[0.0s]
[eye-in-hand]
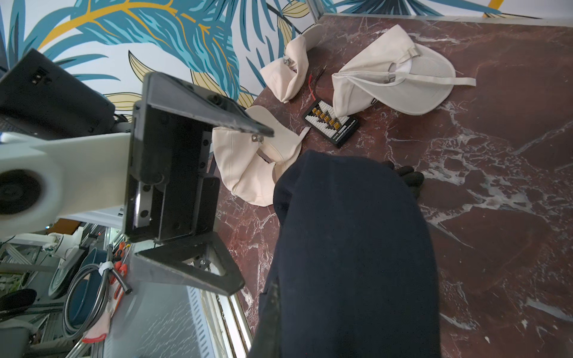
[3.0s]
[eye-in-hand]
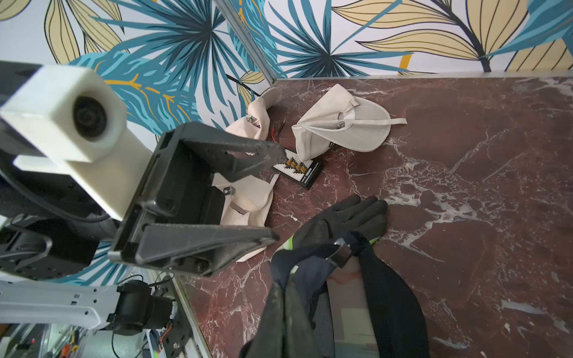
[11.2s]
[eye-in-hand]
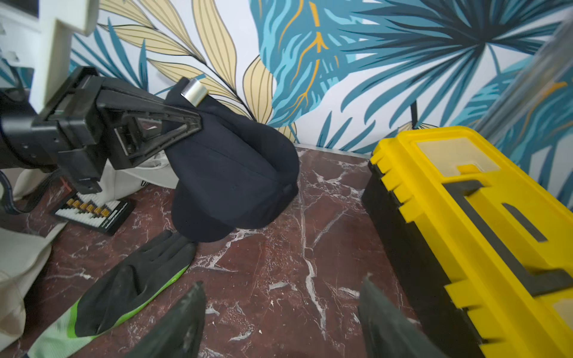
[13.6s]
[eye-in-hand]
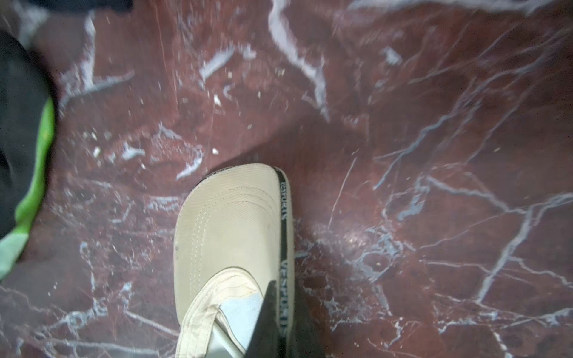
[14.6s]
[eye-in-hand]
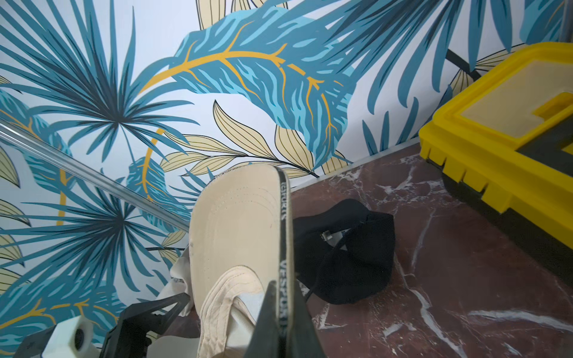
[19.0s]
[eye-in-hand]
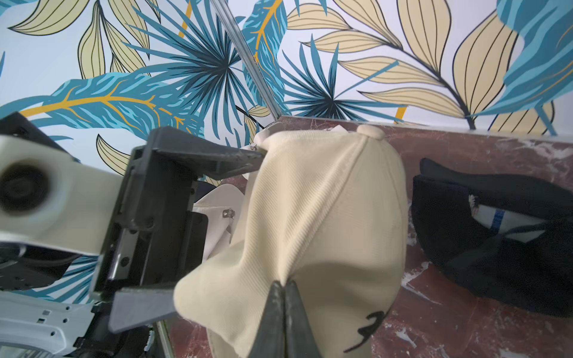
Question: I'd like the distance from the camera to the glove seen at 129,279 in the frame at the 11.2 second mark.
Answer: approximately 0.335 meters

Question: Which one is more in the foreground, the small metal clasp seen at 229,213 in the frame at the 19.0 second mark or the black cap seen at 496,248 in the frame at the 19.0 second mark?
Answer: the black cap

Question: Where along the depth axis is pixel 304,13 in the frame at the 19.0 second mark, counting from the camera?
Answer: approximately 0.524 meters

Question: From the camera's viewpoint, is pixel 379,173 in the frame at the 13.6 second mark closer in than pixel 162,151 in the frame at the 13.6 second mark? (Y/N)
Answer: Y

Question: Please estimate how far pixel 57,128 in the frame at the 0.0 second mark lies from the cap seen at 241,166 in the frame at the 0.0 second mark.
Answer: approximately 0.320 meters

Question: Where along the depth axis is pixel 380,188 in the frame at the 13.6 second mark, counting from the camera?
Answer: approximately 0.163 meters

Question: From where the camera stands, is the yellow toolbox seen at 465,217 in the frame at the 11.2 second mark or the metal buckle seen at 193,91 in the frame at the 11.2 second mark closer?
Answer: the metal buckle

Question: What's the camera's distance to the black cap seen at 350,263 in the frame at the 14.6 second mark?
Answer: approximately 0.382 meters

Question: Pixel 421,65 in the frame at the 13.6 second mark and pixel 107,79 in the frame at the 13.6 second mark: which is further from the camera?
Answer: pixel 107,79 in the frame at the 13.6 second mark

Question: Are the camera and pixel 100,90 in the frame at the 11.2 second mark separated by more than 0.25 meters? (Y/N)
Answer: N

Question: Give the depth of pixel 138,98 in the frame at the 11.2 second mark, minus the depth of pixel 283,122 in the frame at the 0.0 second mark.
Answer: -0.411 meters

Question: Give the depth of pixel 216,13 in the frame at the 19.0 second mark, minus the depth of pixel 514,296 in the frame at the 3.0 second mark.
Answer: 0.437 meters

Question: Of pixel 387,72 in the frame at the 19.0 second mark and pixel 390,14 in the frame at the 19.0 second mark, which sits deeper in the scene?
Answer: pixel 387,72 in the frame at the 19.0 second mark

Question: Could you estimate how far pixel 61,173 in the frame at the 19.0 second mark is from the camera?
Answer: approximately 0.101 meters

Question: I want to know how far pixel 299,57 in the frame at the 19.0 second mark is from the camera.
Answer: approximately 0.630 meters

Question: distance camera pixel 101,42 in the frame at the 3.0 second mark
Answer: approximately 0.515 meters

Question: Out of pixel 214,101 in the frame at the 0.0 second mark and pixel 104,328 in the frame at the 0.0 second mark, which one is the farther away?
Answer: pixel 104,328 in the frame at the 0.0 second mark

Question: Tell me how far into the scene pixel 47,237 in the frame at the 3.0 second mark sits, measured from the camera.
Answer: approximately 0.173 meters

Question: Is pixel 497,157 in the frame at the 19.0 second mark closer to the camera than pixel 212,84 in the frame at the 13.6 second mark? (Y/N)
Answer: N

